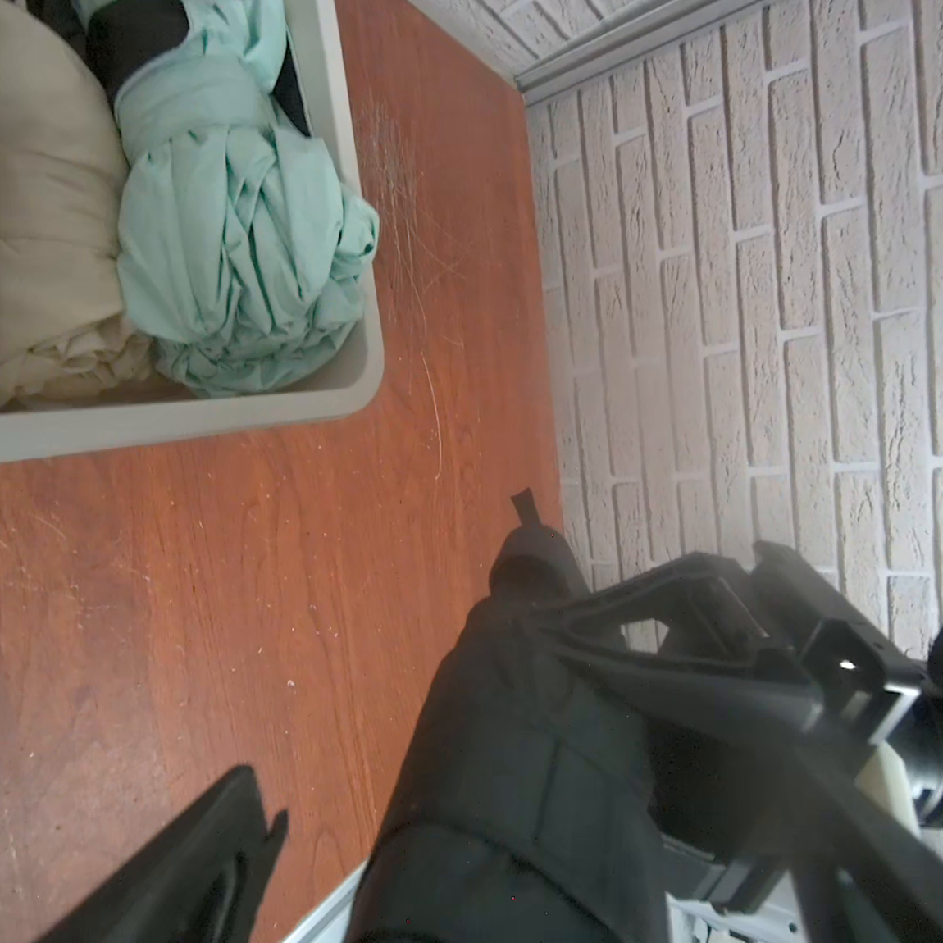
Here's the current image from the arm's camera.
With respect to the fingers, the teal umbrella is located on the left.
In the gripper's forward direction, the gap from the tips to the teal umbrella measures 179 millimetres.
